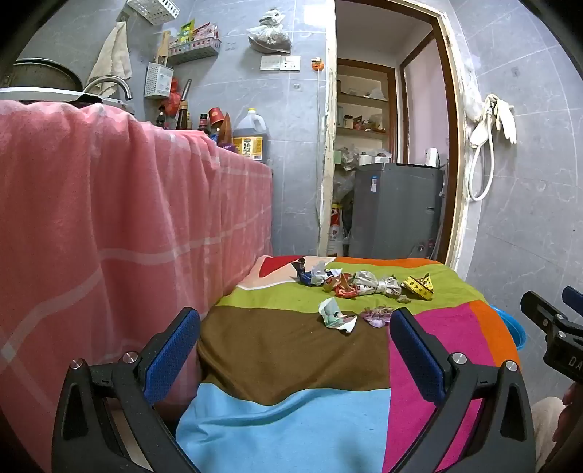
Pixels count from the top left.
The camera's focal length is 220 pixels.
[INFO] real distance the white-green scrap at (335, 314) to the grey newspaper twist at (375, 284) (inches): 5
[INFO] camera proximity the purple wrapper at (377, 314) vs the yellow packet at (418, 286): purple wrapper
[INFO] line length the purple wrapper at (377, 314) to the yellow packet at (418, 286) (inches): 5
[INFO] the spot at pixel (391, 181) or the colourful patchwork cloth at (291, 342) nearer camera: colourful patchwork cloth at (291, 342)
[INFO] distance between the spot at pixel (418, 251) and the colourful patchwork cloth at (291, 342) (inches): 53
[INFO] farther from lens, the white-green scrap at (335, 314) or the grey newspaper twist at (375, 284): grey newspaper twist
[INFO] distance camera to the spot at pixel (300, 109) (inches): 31
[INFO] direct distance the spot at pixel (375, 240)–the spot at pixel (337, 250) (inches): 23
